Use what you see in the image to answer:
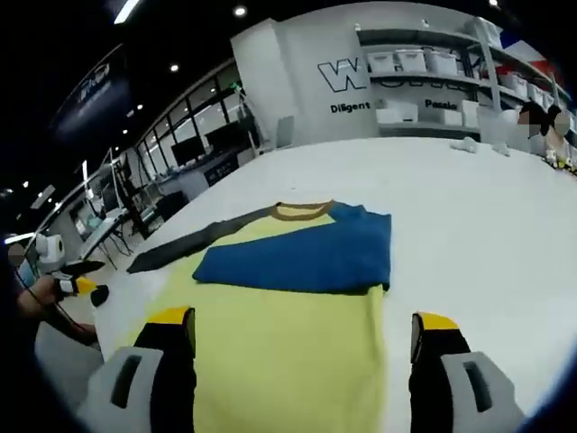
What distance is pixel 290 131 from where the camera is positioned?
194.1 centimetres

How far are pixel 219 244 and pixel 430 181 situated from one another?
471mm

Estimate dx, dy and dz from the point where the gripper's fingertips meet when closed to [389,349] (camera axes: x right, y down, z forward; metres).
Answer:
(0.069, 0.055, 0.002)

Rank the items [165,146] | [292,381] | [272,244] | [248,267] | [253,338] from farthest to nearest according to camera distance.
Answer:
[165,146]
[272,244]
[248,267]
[253,338]
[292,381]

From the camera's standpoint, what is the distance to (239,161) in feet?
7.705

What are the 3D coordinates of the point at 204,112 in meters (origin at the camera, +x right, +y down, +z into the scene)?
(-2.042, -2.447, 3.187)

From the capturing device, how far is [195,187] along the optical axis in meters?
2.047

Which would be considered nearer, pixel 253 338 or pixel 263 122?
pixel 253 338

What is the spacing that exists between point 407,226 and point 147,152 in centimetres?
684.2

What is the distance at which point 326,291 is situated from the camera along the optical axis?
20.3cm

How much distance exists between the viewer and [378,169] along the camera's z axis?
473 millimetres

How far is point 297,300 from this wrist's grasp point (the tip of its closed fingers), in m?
0.083

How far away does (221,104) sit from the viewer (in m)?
2.996

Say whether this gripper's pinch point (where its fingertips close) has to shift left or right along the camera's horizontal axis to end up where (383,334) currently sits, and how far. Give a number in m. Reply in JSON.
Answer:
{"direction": "right", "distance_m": 0.067}

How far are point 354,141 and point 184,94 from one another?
4.133 m

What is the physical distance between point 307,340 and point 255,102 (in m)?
2.714

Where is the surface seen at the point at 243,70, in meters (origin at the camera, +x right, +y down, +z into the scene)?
(-0.764, -2.145, 1.897)

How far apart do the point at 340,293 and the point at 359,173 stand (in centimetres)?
36.5

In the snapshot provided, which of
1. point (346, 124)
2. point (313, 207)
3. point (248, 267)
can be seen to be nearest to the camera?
point (248, 267)

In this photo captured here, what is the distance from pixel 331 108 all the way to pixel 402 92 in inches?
39.47

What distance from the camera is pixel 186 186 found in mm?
2076

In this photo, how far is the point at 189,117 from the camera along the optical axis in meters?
3.326

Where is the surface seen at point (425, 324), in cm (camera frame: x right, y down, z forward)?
(6.5, 5.1, 7.3)

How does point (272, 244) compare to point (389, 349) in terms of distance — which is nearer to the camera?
point (389, 349)

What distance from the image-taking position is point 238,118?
225.3 cm

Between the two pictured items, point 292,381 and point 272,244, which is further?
point 272,244

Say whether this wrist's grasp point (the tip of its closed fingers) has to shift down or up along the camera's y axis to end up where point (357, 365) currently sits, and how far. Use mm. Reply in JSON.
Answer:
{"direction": "down", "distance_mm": 65}
